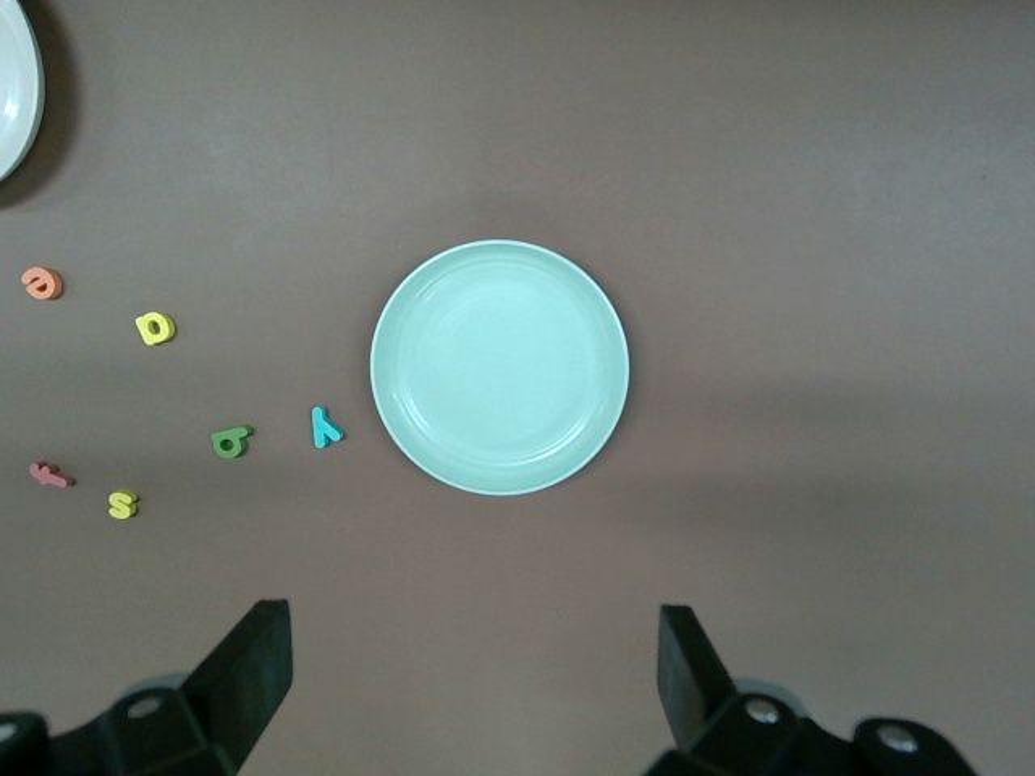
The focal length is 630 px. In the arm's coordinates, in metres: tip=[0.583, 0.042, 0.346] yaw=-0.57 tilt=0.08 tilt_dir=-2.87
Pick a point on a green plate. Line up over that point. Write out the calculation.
Green plate: pixel (498, 369)
Spot straight below the gripper: (527, 388)
Gap right in the picture ≈ -0.022 m
Gap up in the picture ≈ 0.016 m
Picture right, in the arm's axes = (cos(yaw), sin(yaw)) = (cos(-0.57), sin(-0.57)) = (0.842, -0.540)
Picture up, in the arm's axes = (-sin(yaw), cos(yaw)) = (0.540, 0.842)
Move = gap right × picture right + gap up × picture up = -0.022 × (0.842, -0.540) + 0.016 × (0.540, 0.842) = (-0.010, 0.025) m
Target = tip + move = (0.583, 0.042) + (-0.010, 0.025) = (0.573, 0.067) m
Length of the move = √((-0.010)² + 0.025²) = 0.027 m
Lined up before moving (within 0.02 m)? 0.027 ≥ 0.02, so no
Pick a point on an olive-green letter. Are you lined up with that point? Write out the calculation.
Olive-green letter: pixel (232, 440)
Spot straight below the gripper: (527, 388)
Gap right in the picture ≈ -0.248 m
Gap up in the picture ≈ -0.044 m
Picture right, in the arm's axes = (cos(yaw), sin(yaw)) = (cos(-0.57), sin(-0.57)) = (0.842, -0.540)
Picture up, in the arm's axes = (-sin(yaw), cos(yaw)) = (0.540, 0.842)
Move = gap right × picture right + gap up × picture up = -0.248 × (0.842, -0.540) + (-0.044) × (0.540, 0.842) = (-0.233, 0.097) m
Target = tip + move = (0.583, 0.042) + (-0.233, 0.097) = (0.350, 0.139) m
Length of the move = √((-0.233)² + 0.097²) = 0.252 m
Lined up (within 0.02 m)? 0.252 ≥ 0.02, so no
